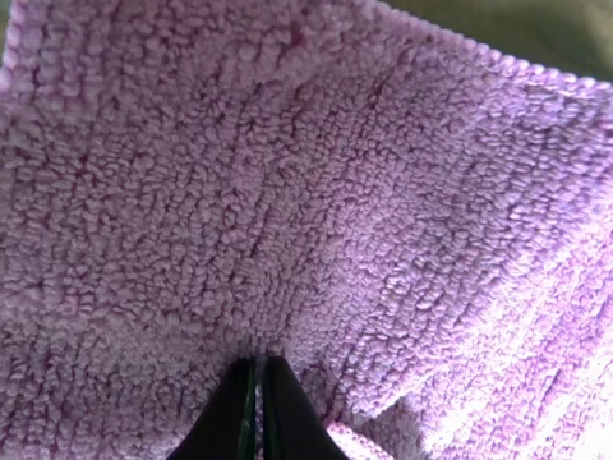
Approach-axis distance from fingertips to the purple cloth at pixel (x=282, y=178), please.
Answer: 0.7cm
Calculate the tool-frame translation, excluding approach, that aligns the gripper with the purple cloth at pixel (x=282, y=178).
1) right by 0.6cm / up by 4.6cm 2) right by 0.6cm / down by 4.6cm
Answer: 1
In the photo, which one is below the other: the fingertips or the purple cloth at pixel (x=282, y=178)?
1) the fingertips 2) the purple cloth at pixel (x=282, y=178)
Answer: 1
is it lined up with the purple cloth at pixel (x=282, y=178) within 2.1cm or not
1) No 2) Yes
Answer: 1
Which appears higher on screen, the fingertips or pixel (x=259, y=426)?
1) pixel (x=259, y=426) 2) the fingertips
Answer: 2
